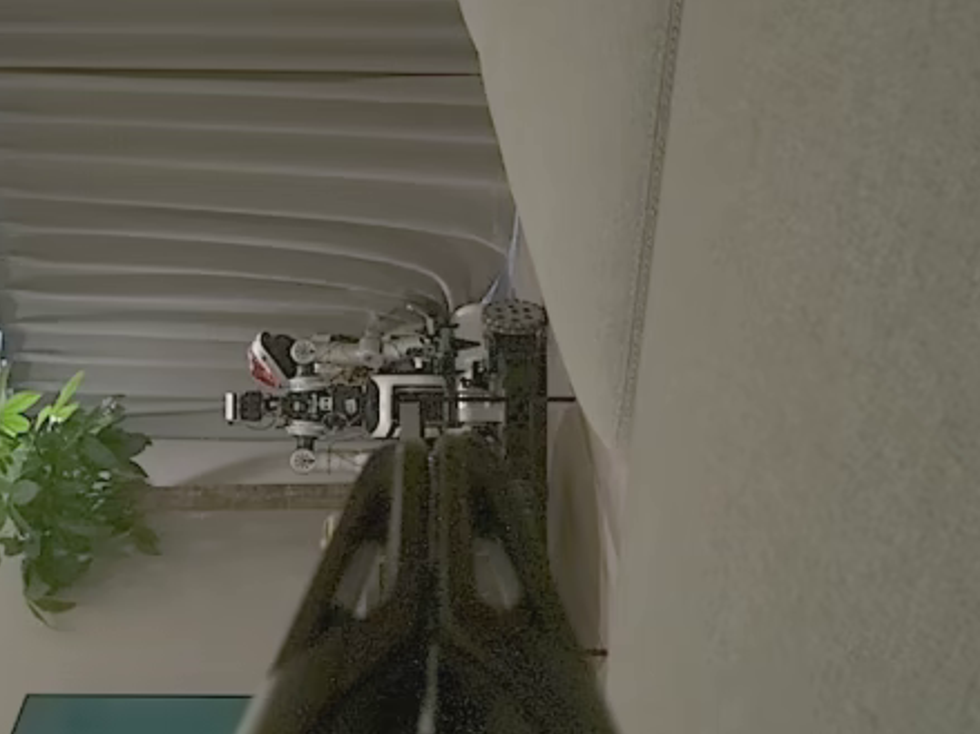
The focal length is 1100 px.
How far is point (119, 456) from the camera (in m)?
3.742
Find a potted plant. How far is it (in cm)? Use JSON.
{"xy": [52, 487], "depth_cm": 381.2}
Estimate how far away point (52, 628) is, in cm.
369.9
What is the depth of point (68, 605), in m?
3.795
